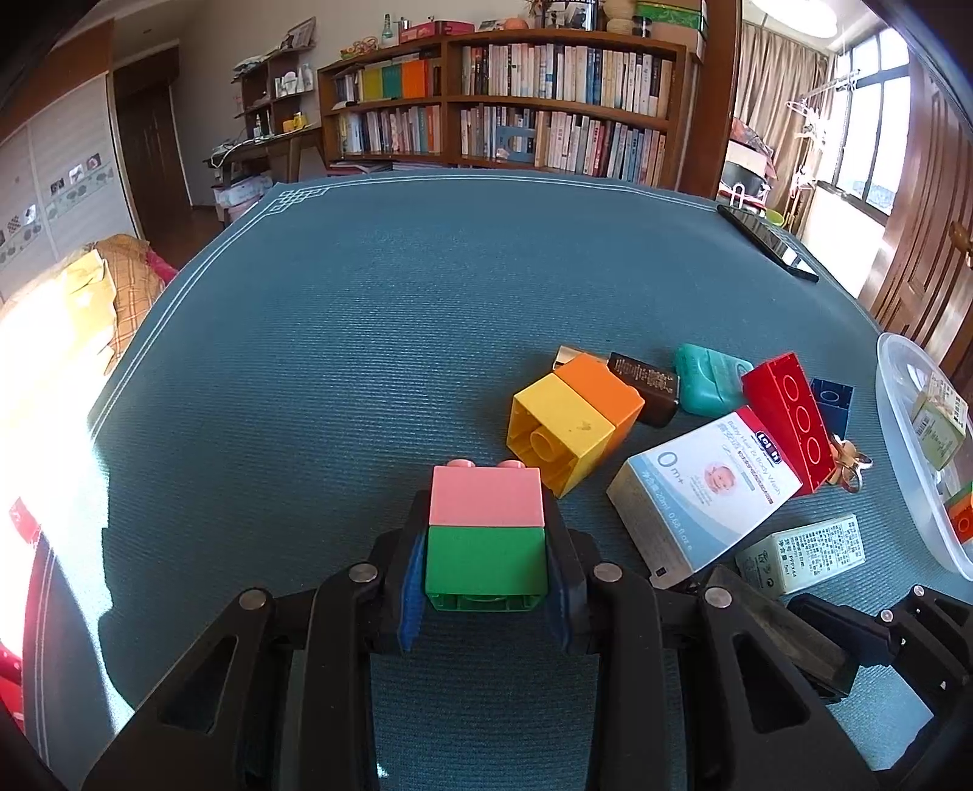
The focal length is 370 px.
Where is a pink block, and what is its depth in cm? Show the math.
Position in the image: (467, 495)
Endpoints: (431, 496), (541, 497)
Apparent span = √((541 − 431)² + (497 − 496)²) = 110 px
Physical span ≈ 3.0 cm
Distance = focal length × physical span / apparent span = 370 × 3.0 / 110 = 10.1 cm
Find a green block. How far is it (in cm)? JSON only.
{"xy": [484, 569], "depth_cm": 8.5}
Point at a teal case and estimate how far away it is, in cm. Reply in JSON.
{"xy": [711, 388], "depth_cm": 15.1}
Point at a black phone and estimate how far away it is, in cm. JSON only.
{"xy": [748, 223], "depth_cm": 34.9}
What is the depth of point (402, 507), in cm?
12.8
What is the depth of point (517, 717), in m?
0.084
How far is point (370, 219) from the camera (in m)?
0.297
